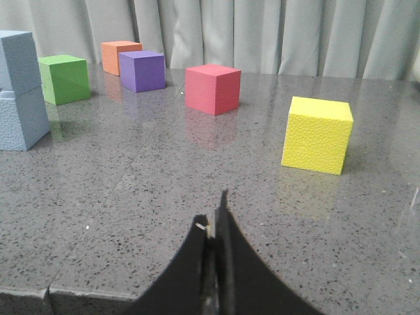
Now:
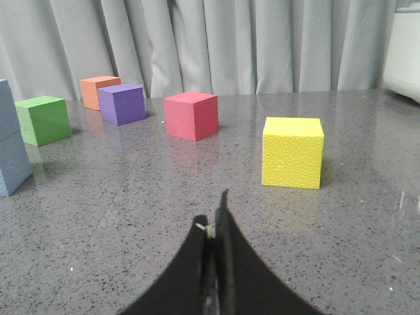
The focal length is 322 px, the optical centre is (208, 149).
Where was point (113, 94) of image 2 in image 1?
[135, 60]
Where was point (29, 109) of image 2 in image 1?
[50, 66]
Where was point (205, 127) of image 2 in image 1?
[225, 102]
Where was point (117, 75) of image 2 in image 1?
[138, 41]
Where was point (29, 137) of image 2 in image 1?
[48, 95]
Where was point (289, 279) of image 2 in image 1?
[306, 260]
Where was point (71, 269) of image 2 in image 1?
[87, 227]
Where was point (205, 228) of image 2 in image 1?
on the gripper
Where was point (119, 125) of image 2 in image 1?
[137, 92]
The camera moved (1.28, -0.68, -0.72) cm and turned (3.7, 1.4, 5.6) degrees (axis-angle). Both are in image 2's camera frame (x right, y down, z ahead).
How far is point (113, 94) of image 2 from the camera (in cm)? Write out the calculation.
In image 1: (135, 60)
Lens distortion: small
With the camera's turn undone = (135, 60) rotated by (-3.7, -1.4, -5.6) degrees = (121, 89)
Disparity in x = 121 − 113 = 8 px, too small to triangulate
Estimated depth ≈ 55.9 cm
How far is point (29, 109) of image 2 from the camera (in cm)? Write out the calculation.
In image 1: (50, 66)
Lens distortion: small
With the camera's turn undone = (50, 66) rotated by (-3.7, -1.4, -5.6) degrees = (36, 103)
Disparity in x = 36 − 29 = 7 px, too small to triangulate
Estimated depth ≈ 47.8 cm
